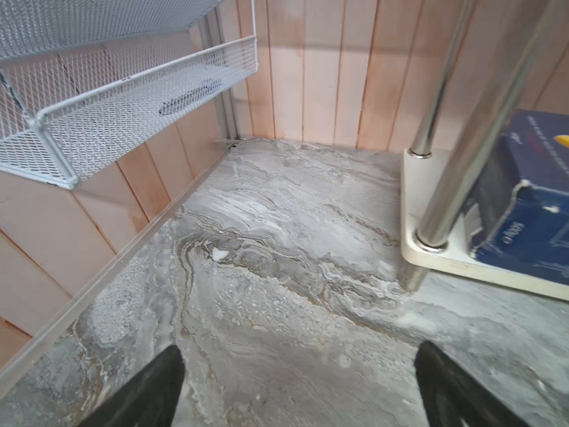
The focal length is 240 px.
To line the gripper up with the spaghetti box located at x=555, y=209, it needs to move 6.7 in to the right.
Along the camera's viewing axis, the spaghetti box is 6.1 in out.
